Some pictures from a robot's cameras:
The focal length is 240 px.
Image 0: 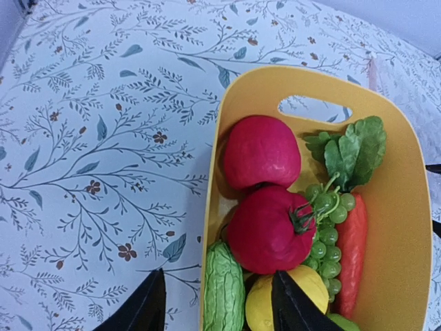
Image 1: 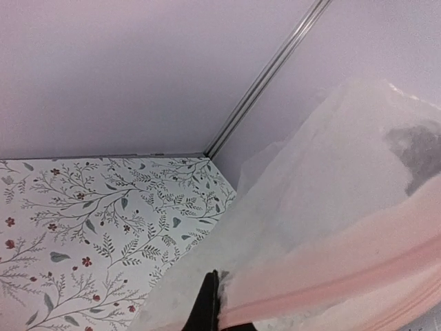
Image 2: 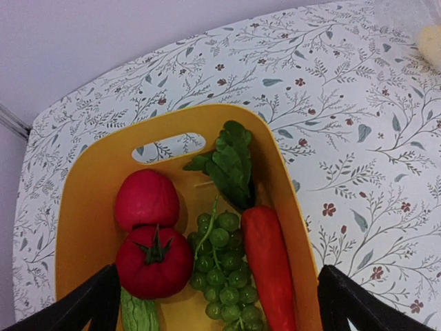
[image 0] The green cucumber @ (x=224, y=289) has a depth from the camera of 18 centimeters.
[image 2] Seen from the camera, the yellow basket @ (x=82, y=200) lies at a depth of 22 centimeters.
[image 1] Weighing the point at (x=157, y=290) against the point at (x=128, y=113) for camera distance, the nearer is the point at (x=157, y=290).
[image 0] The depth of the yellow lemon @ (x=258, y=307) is 17 centimeters.
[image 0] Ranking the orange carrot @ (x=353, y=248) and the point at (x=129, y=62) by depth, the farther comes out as the point at (x=129, y=62).
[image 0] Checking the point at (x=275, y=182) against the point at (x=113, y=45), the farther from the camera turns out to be the point at (x=113, y=45).
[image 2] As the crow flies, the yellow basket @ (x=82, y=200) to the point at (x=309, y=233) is 25 centimeters.
